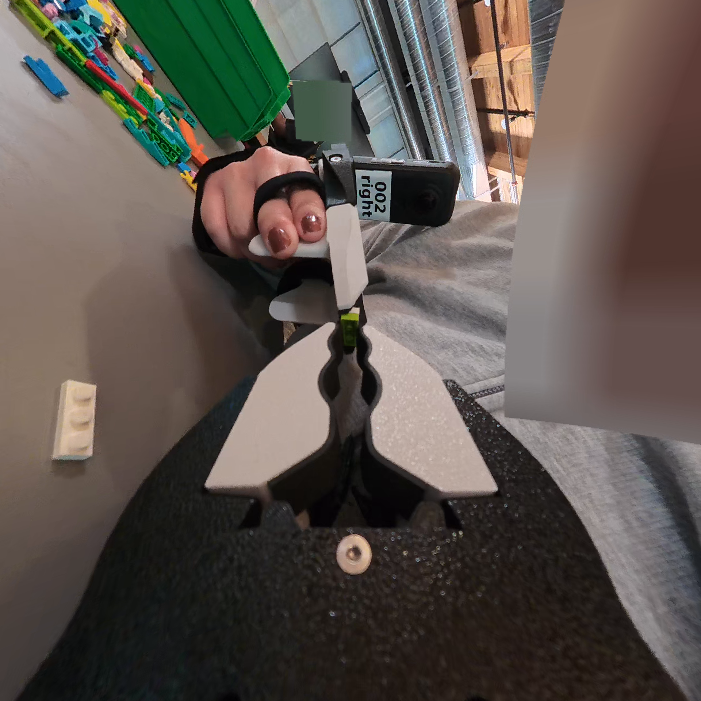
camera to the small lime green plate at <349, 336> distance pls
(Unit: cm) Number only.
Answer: 13.6
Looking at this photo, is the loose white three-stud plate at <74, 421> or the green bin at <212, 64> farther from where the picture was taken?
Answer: green bin
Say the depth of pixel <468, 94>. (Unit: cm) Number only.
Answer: 386.1
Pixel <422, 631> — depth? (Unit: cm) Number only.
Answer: 4.1
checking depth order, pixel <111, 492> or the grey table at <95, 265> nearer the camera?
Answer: pixel <111, 492>
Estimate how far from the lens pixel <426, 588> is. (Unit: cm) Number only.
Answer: 4.6
